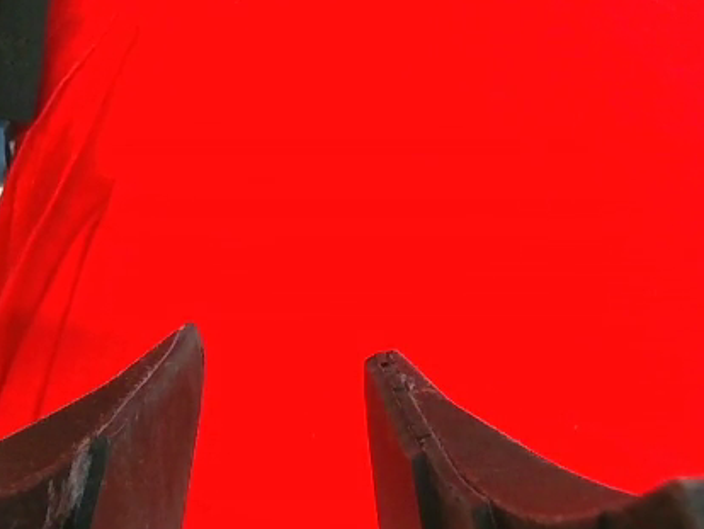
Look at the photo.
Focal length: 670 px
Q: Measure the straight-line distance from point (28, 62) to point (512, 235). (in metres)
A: About 0.188 m, straight-line.
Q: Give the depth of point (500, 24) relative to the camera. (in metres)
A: Approximately 0.271 m.
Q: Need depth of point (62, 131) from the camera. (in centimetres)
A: Estimated at 20.2 cm.
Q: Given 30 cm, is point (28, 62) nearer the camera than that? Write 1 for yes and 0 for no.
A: 1
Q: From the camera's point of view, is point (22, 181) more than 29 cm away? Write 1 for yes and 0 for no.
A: 0
